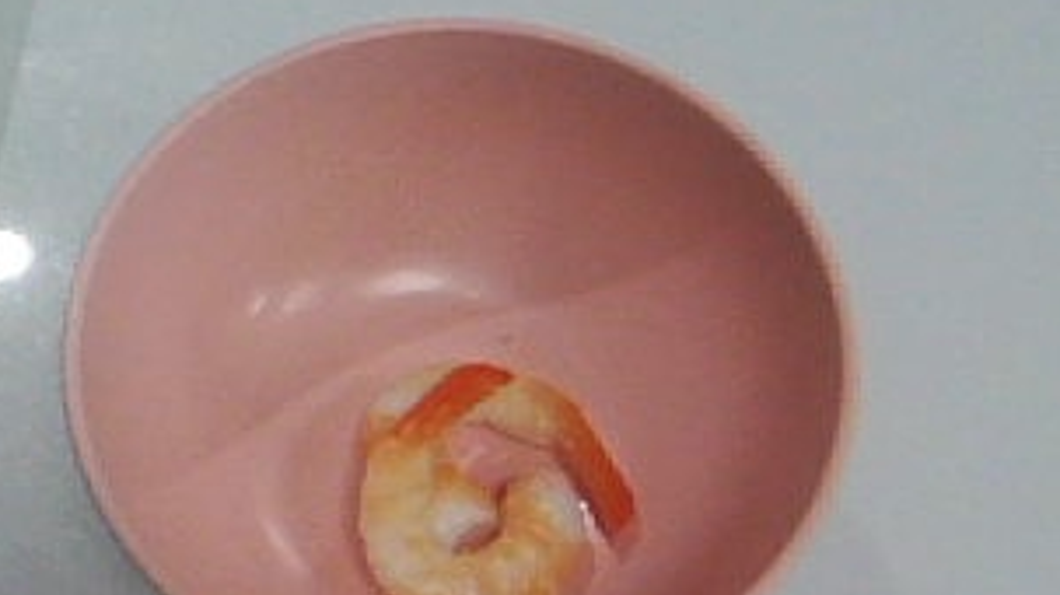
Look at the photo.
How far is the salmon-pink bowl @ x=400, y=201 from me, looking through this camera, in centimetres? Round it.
around 34 cm
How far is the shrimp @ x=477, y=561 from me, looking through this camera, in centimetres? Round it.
around 32 cm
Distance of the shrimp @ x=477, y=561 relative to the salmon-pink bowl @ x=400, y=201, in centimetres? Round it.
around 7 cm
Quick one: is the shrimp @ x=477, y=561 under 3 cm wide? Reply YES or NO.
NO
